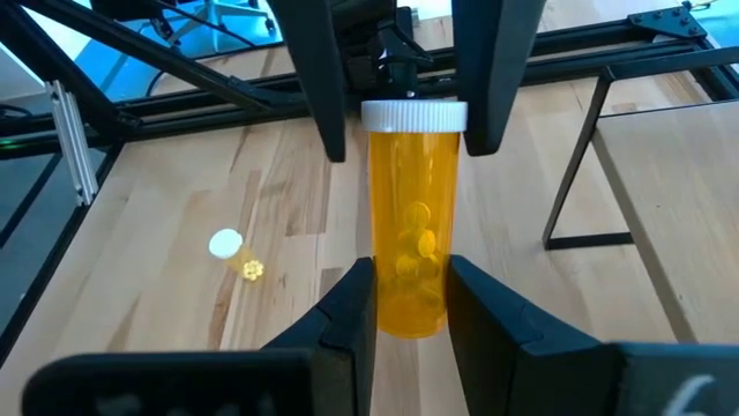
Of the spot at pixel (x=245, y=59) and the spot at pixel (x=177, y=134), the one nearer the lens is the spot at pixel (x=177, y=134).
The camera is separated from the orange bottle @ (x=411, y=220) by 9cm.
Comparing how far the spot at pixel (x=439, y=340) and the spot at pixel (x=213, y=82) are from the camera, the farther is the spot at pixel (x=213, y=82).
The spot at pixel (x=685, y=120) and the spot at pixel (x=409, y=80) differ in depth, and the closer of them is the spot at pixel (x=685, y=120).
The spot at pixel (x=210, y=156) appears at a camera distance of 48cm.
